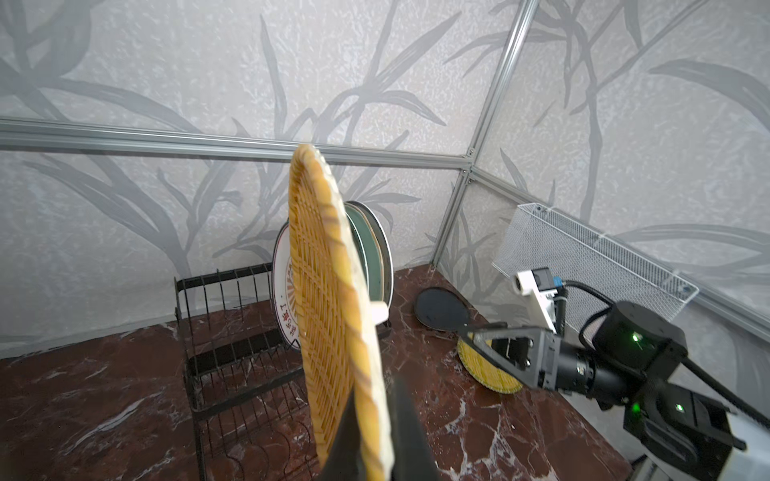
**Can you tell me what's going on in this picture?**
A gripper's view shows a yellow woven item held up close, with a dish rack of plates and a black robot arm on a marbled surface beyond it.

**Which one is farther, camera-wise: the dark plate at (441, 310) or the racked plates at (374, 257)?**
The farther one is the dark plate.

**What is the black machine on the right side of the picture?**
A robot arm with a gripper

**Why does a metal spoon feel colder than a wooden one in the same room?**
Metal conducts heat away from your hand faster than wood does.

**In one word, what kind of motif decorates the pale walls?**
Leaves

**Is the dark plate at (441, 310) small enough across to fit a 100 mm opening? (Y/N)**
N

